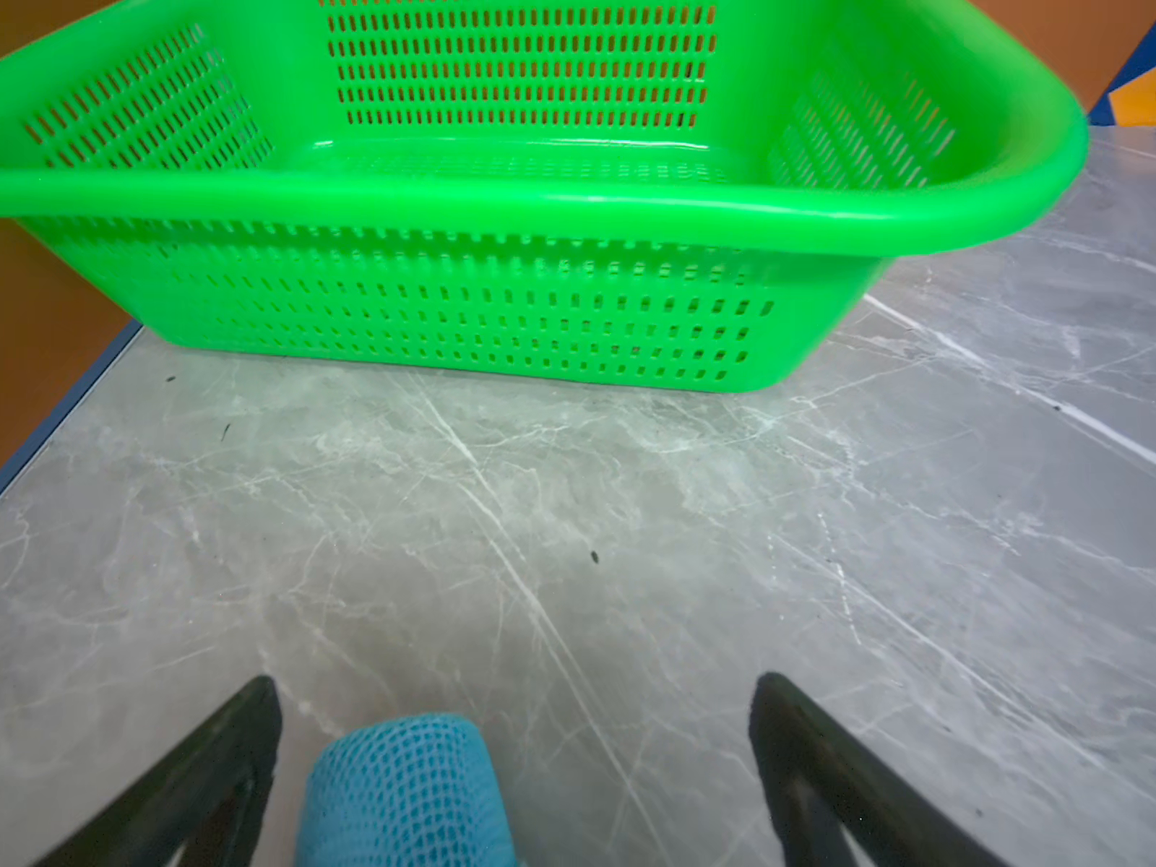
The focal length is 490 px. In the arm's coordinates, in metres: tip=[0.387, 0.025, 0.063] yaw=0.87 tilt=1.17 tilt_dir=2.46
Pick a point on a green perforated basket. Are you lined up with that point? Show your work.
Green perforated basket: at (443, 199)
Where the gripper would land if lowered straight down: (529, 747)
Gap right in the picture ≈ -0.017 m
Gap up in the picture ≈ 0.090 m
Picture right, in the arm's axes = (cos(yaw), sin(yaw)) = (cos(0.87), sin(0.87)) = (0.645, 0.764)
Picture up, in the arm's axes = (-sin(yaw), cos(yaw)) = (-0.764, 0.645)
Move = gap right * picture right + gap up * picture up = -0.017 * (0.645, 0.764) + 0.090 * (-0.764, 0.645) = (-0.080, 0.045) m
New position = tip + move = (0.387, 0.025) + (-0.080, 0.045) = (0.307, 0.070) m
Length of the move = sqrt((-0.080)^2 + 0.045^2) = 0.092 m
Lined up (within 0.02 m)? 0.092 >= 0.02, so no
